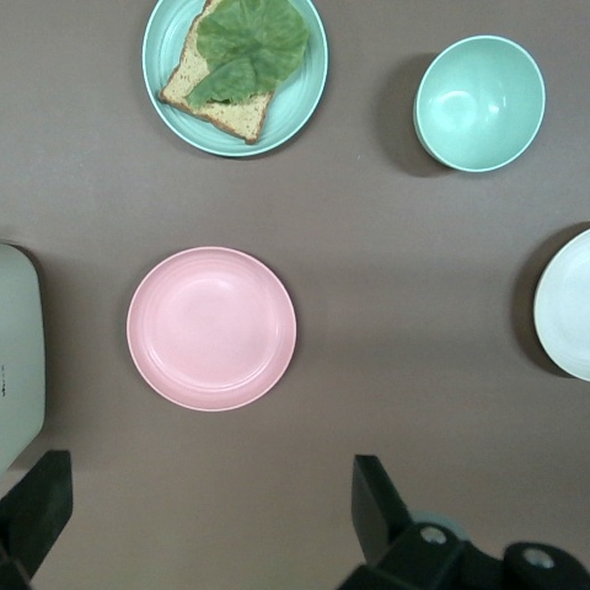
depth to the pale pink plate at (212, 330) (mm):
576
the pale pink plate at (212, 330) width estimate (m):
0.200
